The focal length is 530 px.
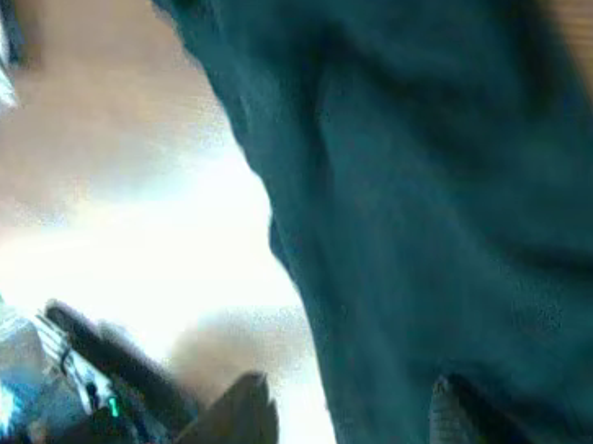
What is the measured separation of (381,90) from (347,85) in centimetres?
1.3

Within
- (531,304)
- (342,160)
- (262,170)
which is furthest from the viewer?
(262,170)

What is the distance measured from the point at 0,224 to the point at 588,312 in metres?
0.637

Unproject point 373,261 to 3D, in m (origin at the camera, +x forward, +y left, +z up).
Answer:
(0.203, -0.030, -0.015)

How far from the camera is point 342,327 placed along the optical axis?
0.742 ft

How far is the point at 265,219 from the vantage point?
0.915 feet

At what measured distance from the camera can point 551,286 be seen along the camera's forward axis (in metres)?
0.160

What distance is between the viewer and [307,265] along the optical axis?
22.1cm

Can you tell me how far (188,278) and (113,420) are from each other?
0.549 feet

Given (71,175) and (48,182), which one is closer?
(71,175)

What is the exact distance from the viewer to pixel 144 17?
28.9 centimetres

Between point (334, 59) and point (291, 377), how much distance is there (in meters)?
0.202

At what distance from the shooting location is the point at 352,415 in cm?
23.8

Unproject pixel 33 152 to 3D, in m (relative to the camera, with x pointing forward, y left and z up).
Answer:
(0.477, 0.224, 0.060)

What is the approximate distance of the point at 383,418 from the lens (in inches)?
8.95

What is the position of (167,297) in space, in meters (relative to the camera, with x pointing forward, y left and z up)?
(0.398, 0.092, -0.055)

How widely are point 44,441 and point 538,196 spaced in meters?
0.421

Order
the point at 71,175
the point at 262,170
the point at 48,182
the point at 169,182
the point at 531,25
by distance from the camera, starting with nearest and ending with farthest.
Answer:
1. the point at 531,25
2. the point at 262,170
3. the point at 169,182
4. the point at 71,175
5. the point at 48,182

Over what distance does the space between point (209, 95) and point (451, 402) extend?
0.225m

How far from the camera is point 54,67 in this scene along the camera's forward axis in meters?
0.388

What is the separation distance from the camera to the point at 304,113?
0.193m

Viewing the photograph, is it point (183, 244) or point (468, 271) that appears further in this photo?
point (183, 244)

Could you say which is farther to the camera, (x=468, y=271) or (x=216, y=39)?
(x=216, y=39)
